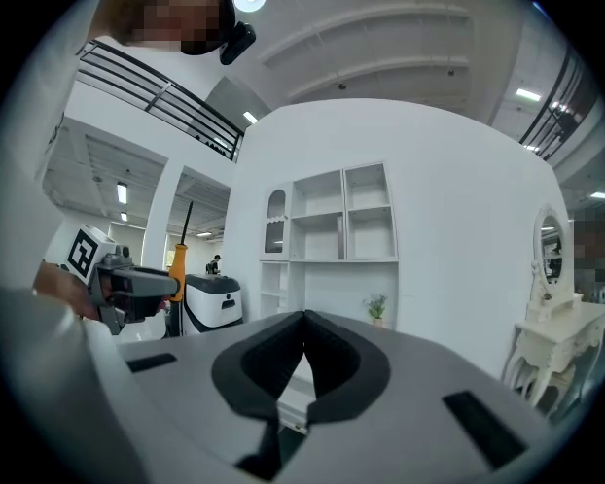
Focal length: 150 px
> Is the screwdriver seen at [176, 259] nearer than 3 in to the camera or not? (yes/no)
no
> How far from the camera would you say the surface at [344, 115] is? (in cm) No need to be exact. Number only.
124
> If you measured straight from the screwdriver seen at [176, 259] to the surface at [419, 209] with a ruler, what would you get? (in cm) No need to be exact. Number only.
123
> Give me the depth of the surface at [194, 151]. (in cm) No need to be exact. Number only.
154
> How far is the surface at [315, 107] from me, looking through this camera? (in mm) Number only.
1482
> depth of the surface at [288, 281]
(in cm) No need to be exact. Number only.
99
